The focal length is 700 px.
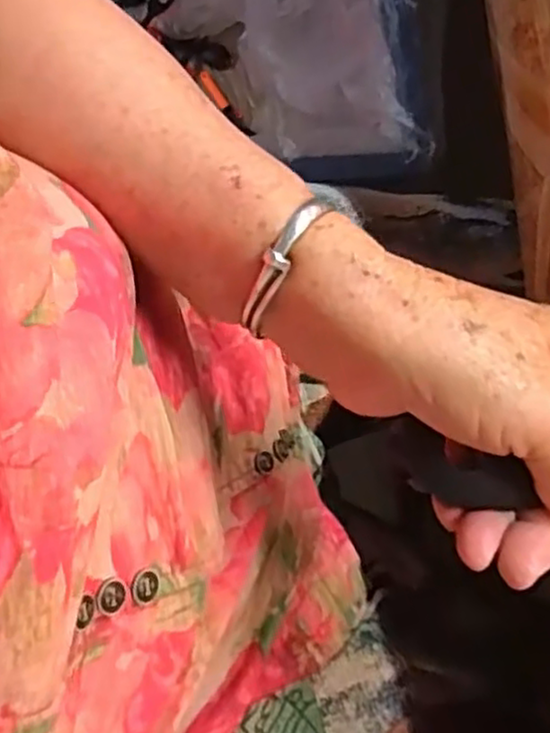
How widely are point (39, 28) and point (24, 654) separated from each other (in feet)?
0.66

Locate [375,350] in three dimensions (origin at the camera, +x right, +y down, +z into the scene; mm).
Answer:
(31, -9, 233)

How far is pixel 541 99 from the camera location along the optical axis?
33.3 centimetres

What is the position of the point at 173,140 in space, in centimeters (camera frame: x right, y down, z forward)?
(-3.7, -8.4, 24.0)

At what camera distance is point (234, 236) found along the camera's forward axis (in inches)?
9.38

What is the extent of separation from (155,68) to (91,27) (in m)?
0.03

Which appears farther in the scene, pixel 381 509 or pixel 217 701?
pixel 381 509

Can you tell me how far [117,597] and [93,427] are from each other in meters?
0.08

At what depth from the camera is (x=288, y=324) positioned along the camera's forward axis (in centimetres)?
25.0

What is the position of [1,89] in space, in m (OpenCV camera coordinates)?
(-0.103, -0.104, 0.237)

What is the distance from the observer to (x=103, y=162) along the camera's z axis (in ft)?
0.80

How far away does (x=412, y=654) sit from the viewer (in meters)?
0.43

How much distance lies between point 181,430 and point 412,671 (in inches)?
8.31

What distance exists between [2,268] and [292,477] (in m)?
0.25

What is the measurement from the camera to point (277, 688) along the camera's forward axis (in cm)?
39.8

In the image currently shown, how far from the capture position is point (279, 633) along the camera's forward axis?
1.334 feet

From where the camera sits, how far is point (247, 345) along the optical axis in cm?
36.9

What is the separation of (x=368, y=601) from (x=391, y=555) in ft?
0.12

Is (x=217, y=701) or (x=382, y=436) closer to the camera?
(x=217, y=701)

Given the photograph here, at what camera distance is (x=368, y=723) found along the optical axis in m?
0.41
